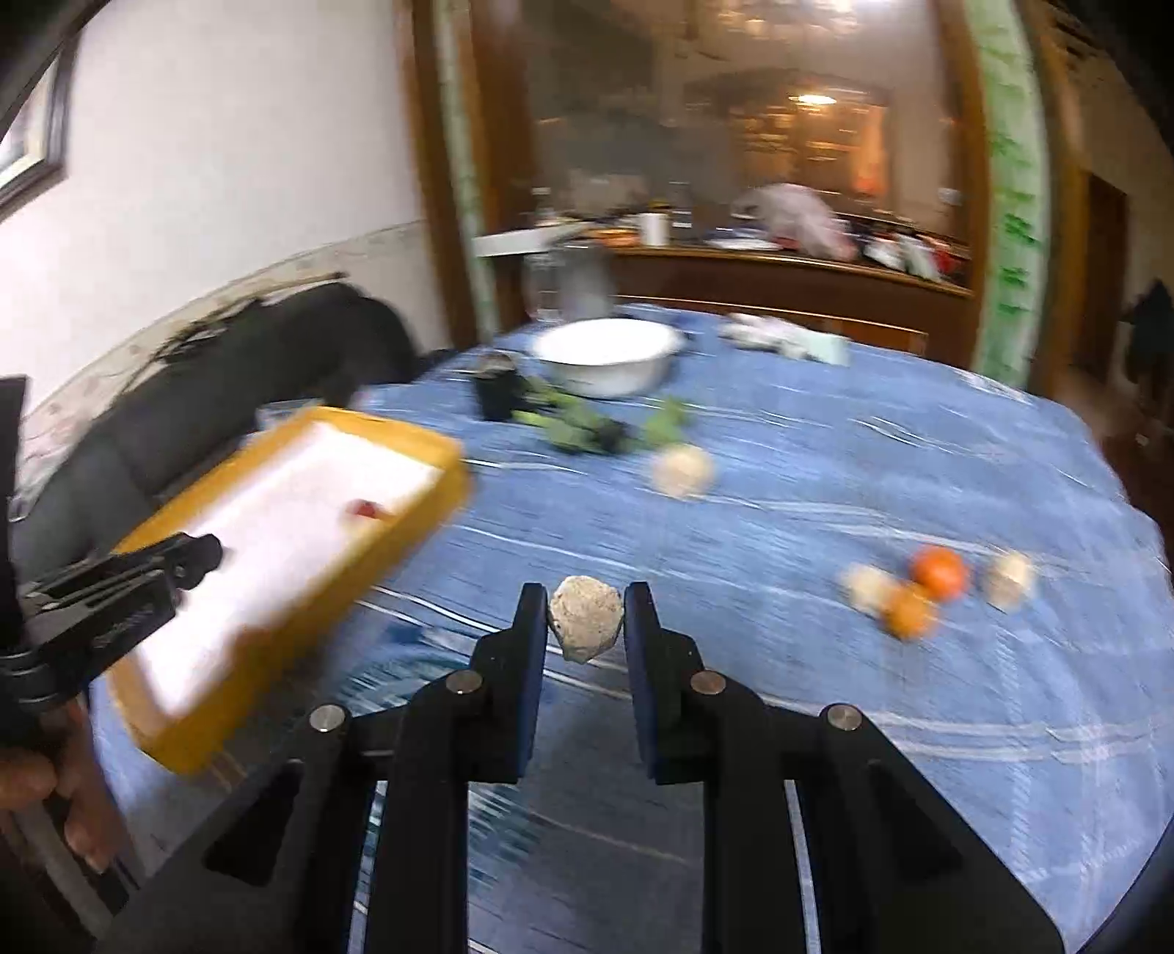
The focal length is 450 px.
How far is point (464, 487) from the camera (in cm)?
34.0
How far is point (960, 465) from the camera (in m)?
0.302
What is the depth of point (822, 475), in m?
0.315
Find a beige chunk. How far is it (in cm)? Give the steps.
Position in the image: (585, 607)
Edge pixels: (573, 661), (594, 578)
Apparent span = √((594 - 573)² + (661 - 578)²) = 86 px
Real span ≈ 2.4 cm
Depth = focal length · real span / apparent span = 450 · 2.4 / 86 = 12.6 cm
